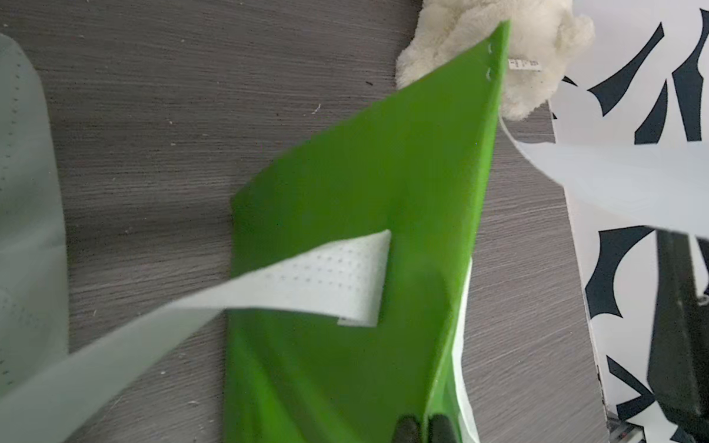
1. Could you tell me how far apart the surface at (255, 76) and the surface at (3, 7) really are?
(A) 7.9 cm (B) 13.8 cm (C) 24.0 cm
B
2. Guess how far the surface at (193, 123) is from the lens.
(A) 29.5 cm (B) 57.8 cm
A
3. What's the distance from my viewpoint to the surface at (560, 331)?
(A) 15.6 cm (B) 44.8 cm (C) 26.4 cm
B
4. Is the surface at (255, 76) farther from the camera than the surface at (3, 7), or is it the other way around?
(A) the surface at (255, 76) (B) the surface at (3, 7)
A
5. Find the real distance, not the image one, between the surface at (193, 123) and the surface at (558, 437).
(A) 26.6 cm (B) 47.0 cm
B
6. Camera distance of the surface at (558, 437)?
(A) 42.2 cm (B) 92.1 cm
A
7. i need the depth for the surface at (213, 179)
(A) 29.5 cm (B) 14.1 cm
A
